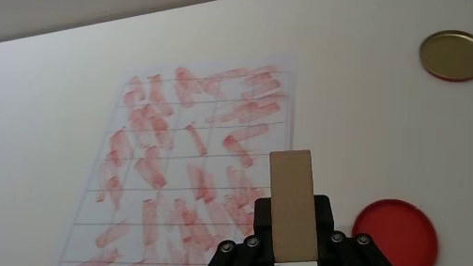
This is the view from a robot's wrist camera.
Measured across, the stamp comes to 2 cm.
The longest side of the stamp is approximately 5 cm.
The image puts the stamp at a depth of 16 cm.
